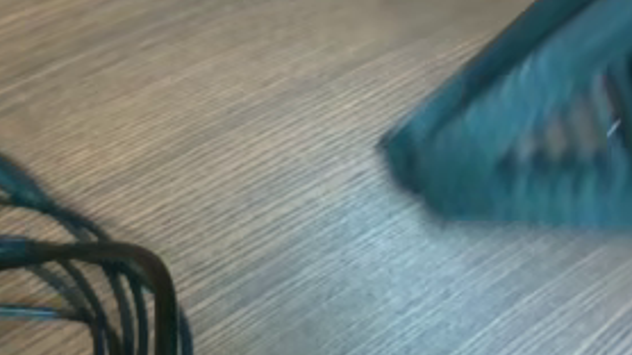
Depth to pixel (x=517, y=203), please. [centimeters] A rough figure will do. 14 cm
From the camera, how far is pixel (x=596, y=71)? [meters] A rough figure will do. 0.14 m
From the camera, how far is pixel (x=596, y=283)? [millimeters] 392 mm
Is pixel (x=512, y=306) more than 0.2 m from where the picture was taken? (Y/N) Y
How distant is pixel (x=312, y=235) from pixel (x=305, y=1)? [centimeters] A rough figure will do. 12 cm
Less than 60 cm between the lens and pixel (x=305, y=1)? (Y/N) Y
